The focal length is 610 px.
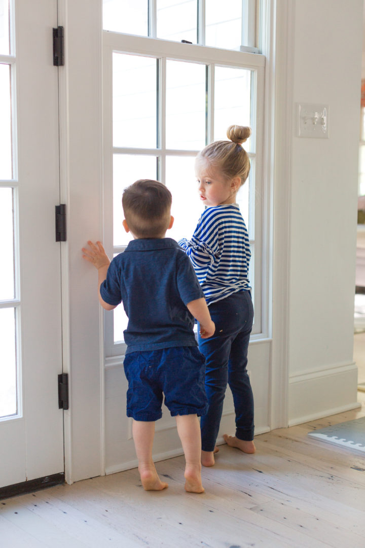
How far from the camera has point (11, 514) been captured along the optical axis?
71.1 inches

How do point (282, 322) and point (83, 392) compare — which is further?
point (282, 322)

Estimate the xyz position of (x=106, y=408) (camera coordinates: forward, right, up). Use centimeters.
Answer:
(209, -26, -47)

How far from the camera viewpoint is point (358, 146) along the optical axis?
281 centimetres

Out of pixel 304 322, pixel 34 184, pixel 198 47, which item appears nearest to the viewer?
pixel 34 184

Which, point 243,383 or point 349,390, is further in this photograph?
point 349,390

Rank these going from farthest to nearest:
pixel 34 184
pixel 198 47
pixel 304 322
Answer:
1. pixel 304 322
2. pixel 198 47
3. pixel 34 184

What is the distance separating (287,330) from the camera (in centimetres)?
258

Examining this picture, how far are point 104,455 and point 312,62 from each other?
179 centimetres

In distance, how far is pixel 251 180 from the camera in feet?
8.17

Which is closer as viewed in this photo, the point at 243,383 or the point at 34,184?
the point at 34,184

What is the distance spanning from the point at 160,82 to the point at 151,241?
25.5 inches

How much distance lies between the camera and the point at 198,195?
223cm

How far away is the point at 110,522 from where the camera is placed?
1.76 meters

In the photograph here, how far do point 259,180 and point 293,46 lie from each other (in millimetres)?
559

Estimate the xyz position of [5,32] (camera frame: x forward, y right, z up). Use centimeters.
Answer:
(181, -53, 72)

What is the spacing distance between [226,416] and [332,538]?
2.67 feet

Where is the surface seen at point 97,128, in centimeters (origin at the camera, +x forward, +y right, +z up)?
(197, -28, 47)

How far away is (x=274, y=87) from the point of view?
8.03ft

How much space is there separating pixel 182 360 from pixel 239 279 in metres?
0.43

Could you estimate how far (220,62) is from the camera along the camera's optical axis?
2320mm

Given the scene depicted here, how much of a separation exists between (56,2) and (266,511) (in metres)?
1.69

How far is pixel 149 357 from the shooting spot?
74.8 inches
